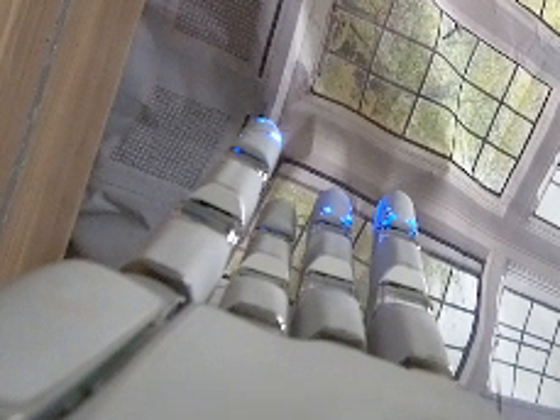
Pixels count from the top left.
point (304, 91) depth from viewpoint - 73 centimeters
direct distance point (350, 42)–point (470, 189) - 24 centimeters
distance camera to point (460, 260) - 72 centimeters
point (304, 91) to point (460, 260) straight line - 30 centimeters
